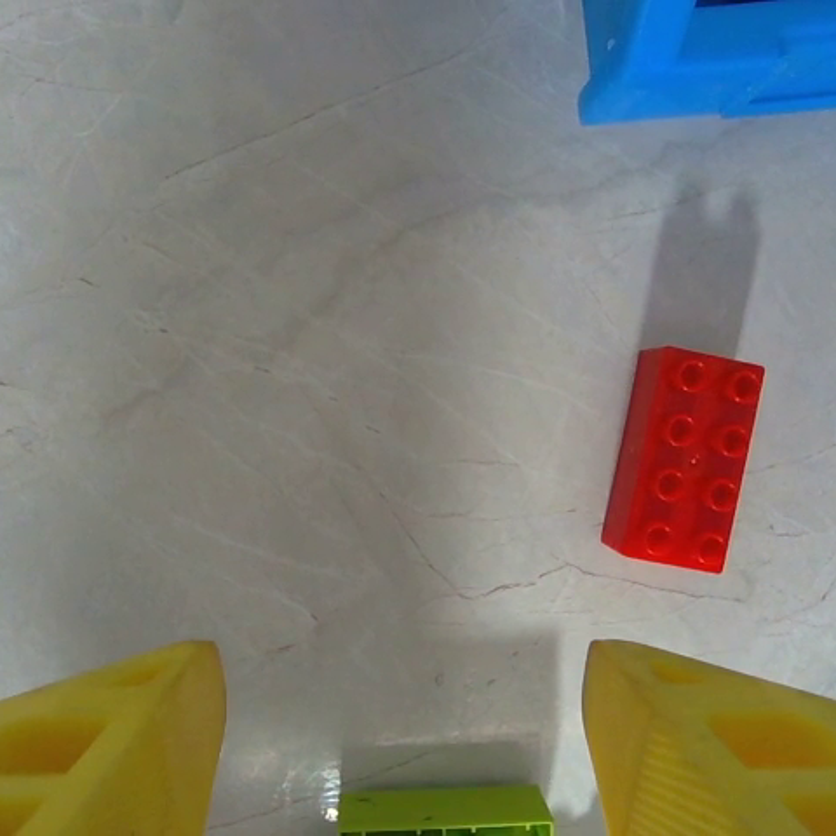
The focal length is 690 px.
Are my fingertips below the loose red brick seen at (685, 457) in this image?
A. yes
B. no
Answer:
A. yes
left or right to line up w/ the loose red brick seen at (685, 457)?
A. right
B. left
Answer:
A. right
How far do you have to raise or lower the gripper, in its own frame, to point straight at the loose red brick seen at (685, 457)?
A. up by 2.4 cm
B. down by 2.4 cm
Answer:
B. down by 2.4 cm
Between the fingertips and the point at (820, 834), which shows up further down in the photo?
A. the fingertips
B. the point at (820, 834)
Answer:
B. the point at (820, 834)
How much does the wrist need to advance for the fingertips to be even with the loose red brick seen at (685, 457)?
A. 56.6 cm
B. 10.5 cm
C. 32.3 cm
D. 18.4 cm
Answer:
B. 10.5 cm
